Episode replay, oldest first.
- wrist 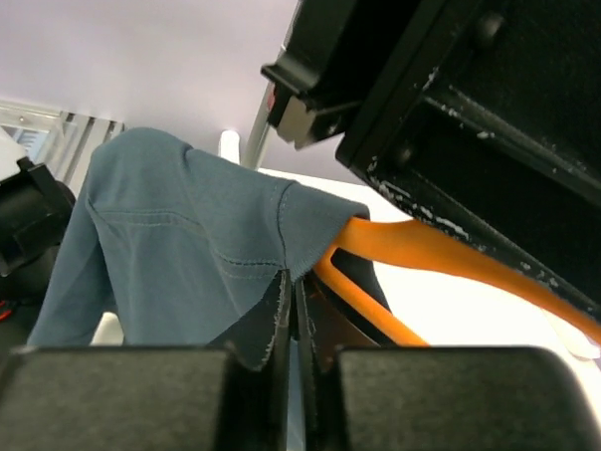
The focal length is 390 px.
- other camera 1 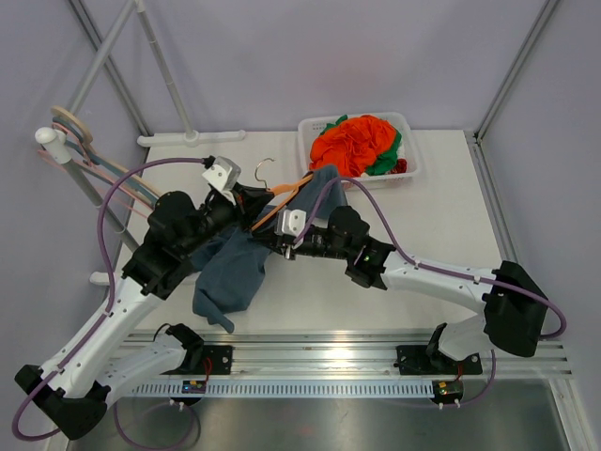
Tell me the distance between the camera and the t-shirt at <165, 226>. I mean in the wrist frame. About 182 mm
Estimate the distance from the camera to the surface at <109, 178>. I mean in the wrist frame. About 190 mm
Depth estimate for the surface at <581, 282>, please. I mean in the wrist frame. About 83 mm
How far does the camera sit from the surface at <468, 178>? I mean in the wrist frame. About 87 mm
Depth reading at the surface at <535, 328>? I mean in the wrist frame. About 609 mm
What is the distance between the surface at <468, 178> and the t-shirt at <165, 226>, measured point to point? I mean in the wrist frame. About 139 mm
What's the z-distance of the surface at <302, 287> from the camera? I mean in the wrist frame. About 121 mm
